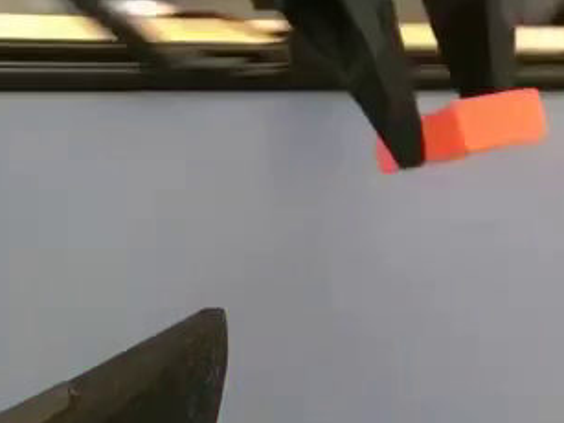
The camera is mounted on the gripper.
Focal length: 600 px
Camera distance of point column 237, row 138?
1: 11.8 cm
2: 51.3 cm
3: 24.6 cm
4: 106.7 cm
2
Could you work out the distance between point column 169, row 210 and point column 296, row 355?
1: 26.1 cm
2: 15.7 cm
2
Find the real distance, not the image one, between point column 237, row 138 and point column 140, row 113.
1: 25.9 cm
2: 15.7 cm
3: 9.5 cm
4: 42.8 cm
3
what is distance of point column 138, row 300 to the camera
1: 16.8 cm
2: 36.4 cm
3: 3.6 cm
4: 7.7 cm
2
